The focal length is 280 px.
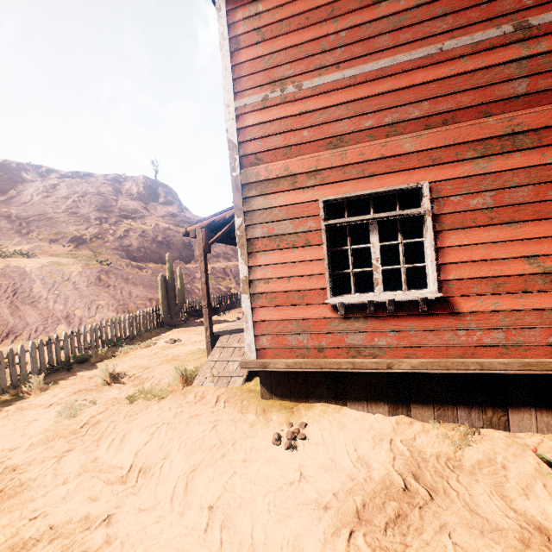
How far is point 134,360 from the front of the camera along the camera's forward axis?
750 centimetres

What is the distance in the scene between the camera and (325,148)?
396 cm

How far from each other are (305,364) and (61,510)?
3108 millimetres

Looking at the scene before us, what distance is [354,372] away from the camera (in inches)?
159

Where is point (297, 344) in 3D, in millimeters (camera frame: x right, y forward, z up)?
(316, 4133, -1027)

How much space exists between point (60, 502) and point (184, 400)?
1.90 m

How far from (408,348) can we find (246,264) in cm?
260

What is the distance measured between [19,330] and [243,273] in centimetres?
1237

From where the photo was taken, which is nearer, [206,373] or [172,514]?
[172,514]

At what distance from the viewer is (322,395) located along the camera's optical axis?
4.17m

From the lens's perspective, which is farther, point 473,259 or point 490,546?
point 473,259

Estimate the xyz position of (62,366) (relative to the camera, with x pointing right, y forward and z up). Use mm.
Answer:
(-5423, 7012, -2290)

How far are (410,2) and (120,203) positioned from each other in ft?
138

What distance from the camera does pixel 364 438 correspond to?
3.53 m

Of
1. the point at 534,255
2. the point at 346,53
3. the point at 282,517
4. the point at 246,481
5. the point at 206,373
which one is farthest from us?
the point at 206,373

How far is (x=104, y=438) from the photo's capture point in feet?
12.7

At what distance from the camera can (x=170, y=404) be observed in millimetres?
4516

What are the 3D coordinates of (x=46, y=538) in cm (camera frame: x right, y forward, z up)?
(-214, 256, -244)

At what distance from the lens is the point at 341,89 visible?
12.7ft

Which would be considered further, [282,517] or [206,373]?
[206,373]

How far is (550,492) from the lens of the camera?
257 cm

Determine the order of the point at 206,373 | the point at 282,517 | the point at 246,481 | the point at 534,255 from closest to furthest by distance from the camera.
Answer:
the point at 282,517 → the point at 246,481 → the point at 534,255 → the point at 206,373

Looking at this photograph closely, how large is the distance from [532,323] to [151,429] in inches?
203
